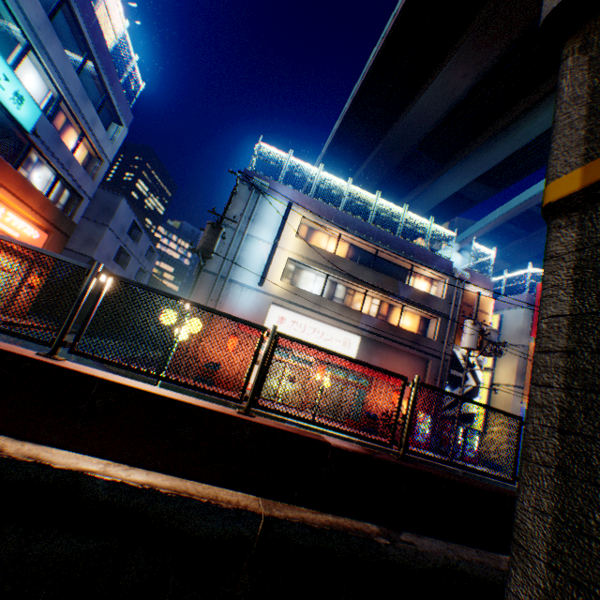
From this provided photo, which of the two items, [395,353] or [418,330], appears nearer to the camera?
[395,353]

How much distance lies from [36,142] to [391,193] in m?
33.0

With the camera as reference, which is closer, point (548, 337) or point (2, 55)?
point (548, 337)

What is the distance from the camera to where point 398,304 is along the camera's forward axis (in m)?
20.5

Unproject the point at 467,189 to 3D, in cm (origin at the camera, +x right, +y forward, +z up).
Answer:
(1784, 3198, 1174)

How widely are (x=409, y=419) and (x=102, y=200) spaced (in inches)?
1178

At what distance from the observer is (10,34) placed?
12297 millimetres

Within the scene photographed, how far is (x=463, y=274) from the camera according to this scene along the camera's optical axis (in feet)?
69.3

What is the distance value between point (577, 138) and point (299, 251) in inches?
603

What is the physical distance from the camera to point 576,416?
9.51ft

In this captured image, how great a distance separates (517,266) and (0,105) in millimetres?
50708

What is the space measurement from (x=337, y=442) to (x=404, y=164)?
33.0m

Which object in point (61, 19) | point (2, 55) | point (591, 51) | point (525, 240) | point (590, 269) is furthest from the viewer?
point (525, 240)

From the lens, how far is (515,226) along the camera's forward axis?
3381cm

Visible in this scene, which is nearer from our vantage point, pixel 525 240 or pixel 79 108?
pixel 79 108

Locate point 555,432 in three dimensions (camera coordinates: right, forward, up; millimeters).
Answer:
(2566, 3014, -1333)

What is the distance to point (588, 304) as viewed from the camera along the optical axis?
124 inches

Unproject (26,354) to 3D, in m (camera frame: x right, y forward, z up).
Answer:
(-3.10, 3.41, -0.62)

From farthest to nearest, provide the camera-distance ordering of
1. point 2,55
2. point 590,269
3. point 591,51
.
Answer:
point 2,55
point 591,51
point 590,269

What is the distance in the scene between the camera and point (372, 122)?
28.2m

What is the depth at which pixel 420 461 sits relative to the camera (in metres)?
13.6

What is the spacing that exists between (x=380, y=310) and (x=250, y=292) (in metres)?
9.01

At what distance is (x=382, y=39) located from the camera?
2217 centimetres
